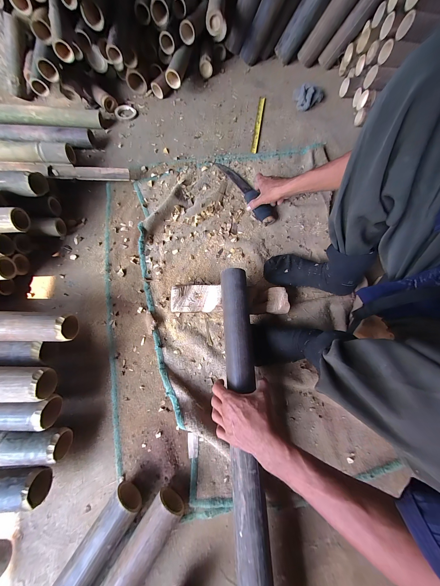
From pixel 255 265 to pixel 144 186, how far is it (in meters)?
0.439

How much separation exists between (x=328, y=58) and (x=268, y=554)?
150.7 cm

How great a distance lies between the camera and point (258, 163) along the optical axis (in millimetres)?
711

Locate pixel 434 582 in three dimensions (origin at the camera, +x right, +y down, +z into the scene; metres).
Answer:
(0.206, 0.279, 0.197)

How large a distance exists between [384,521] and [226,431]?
225 mm

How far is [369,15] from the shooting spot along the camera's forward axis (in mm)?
710

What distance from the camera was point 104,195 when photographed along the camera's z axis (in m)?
0.672

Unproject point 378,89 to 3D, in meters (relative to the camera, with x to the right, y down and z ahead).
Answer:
(0.543, -0.696, 0.700)

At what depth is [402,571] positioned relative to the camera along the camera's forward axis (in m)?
0.212

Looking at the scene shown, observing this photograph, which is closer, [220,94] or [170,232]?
[170,232]

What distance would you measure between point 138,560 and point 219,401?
0.299m

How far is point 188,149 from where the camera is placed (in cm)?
71.7

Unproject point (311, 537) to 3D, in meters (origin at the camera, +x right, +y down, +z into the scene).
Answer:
(0.196, 0.522, 0.438)

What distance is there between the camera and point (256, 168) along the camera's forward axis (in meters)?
0.707

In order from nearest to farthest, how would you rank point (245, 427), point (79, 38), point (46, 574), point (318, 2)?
point (245, 427) → point (46, 574) → point (79, 38) → point (318, 2)

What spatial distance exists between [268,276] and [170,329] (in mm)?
307

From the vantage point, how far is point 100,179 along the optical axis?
0.622 meters

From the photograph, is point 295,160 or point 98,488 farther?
point 295,160

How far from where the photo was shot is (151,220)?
0.598 m

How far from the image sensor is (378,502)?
255 mm

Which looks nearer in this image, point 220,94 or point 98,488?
point 98,488

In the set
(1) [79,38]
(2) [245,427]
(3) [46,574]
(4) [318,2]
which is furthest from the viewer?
(4) [318,2]

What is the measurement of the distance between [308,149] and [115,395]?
0.971m
